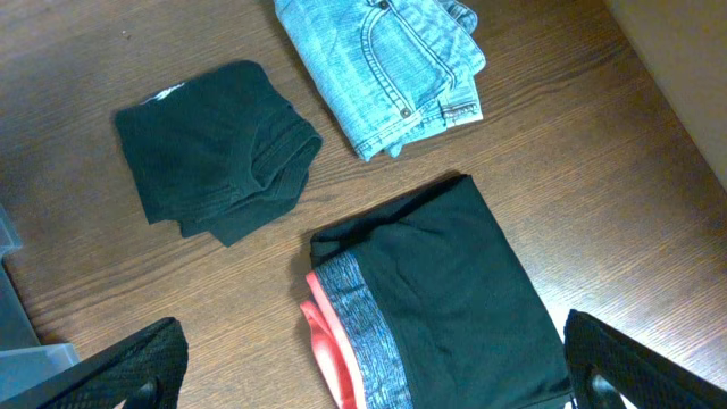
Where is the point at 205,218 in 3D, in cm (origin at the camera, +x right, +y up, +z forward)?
(-14.2, -1.4, 33.6)

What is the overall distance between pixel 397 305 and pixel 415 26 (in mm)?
260

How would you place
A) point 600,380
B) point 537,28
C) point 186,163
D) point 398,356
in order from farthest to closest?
point 537,28
point 186,163
point 398,356
point 600,380

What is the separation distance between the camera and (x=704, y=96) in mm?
368

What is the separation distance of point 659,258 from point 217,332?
1.438 ft

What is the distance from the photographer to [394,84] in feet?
1.126

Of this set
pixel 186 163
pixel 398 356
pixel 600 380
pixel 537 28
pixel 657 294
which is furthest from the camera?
pixel 537 28

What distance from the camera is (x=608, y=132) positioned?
15.30 inches

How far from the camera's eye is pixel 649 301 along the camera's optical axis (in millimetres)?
360

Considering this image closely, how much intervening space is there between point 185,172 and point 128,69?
147 millimetres

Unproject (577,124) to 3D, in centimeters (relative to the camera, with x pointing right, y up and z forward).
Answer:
(23.1, 8.4, 38.9)

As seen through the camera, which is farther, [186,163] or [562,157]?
[562,157]

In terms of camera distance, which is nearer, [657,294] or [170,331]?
[170,331]

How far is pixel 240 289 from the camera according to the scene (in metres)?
0.346

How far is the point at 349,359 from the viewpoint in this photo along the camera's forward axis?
11.31 inches

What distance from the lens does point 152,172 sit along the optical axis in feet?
1.080

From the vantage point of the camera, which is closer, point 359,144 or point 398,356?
point 398,356

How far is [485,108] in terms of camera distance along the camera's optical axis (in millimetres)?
388

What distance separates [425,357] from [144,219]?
0.950 ft

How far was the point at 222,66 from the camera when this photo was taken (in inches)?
15.15

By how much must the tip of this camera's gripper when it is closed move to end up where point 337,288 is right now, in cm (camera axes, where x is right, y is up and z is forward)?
(-1.9, -3.6, 21.5)

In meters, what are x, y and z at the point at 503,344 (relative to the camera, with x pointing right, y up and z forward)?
(0.128, -0.126, 0.327)

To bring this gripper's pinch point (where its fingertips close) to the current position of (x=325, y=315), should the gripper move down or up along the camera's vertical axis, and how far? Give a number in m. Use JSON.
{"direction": "down", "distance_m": 0.056}

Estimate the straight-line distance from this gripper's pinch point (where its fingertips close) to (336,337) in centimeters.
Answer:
21.1

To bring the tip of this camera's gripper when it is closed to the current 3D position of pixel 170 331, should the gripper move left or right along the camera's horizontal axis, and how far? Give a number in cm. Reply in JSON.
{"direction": "left", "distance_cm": 4.3}

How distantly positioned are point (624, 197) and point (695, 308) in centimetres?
12.6

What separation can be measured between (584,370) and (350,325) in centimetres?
23.3
